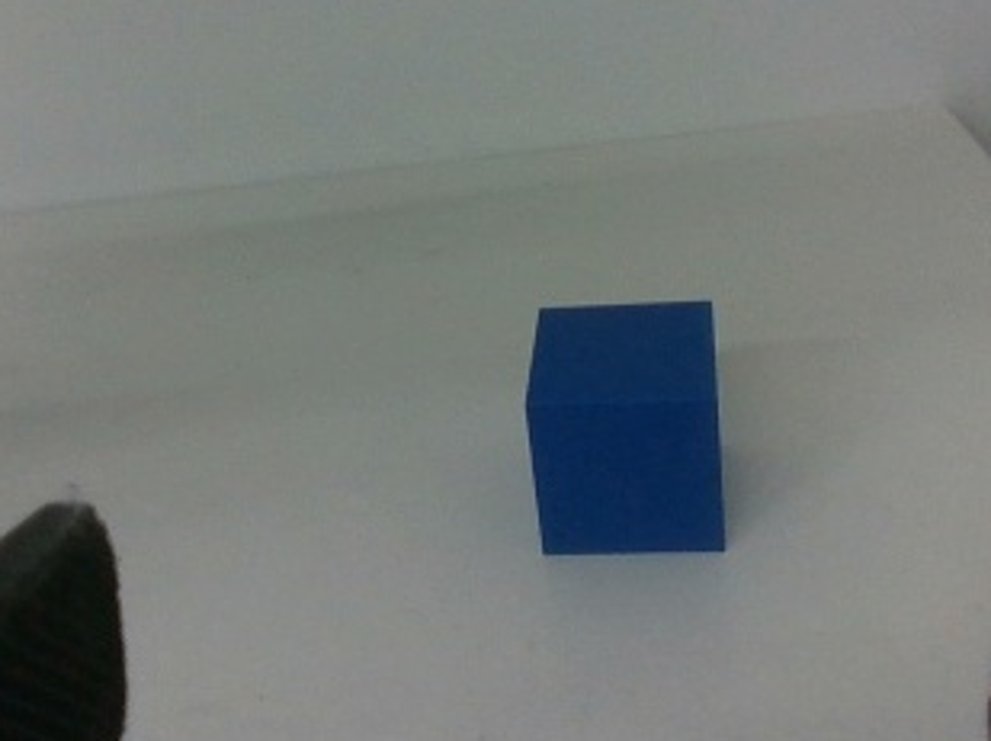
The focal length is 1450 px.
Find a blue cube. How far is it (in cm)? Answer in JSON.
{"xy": [626, 431], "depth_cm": 37.0}
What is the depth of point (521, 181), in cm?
62.4
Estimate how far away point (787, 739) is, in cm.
32.9
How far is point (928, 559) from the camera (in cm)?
37.8
